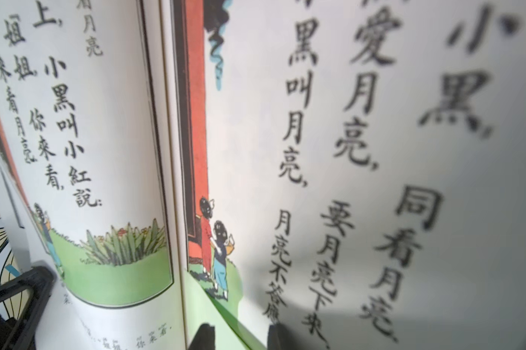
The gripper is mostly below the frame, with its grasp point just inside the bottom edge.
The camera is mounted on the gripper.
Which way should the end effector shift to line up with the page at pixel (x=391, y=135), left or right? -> right
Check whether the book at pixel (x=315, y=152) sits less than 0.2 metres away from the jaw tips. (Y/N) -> Y
